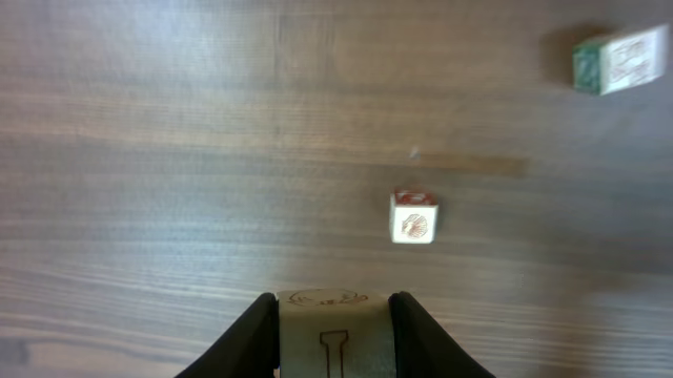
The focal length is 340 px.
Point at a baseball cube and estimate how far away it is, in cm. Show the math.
Pixel: (414, 206)
Edge pixels: (414, 190), (414, 243)
Size in pixels = 243 − 190 = 53 px
True size ≈ 4.1 cm
Distance from the camera = focal length × true size / size in pixels = 340 × 4.1 / 53 = 26.3 cm
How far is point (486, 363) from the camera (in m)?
0.338
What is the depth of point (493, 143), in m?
0.253
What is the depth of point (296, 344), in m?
0.082
